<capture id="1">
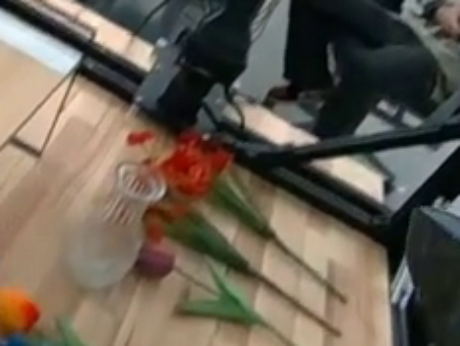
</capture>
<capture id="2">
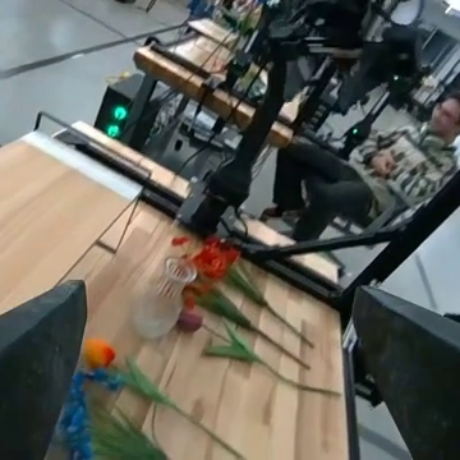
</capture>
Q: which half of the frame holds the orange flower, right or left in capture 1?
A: Left.
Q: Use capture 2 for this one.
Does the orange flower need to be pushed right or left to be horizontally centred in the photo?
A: Right.
